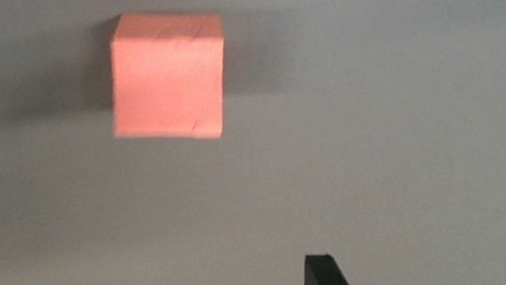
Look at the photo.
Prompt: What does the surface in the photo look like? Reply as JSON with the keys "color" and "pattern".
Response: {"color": "grey", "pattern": "plain"}

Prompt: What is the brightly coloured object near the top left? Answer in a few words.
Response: A pinkish-orange block

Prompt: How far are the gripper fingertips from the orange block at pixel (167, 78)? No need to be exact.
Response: 6 in.

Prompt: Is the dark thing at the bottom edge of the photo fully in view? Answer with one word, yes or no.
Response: No

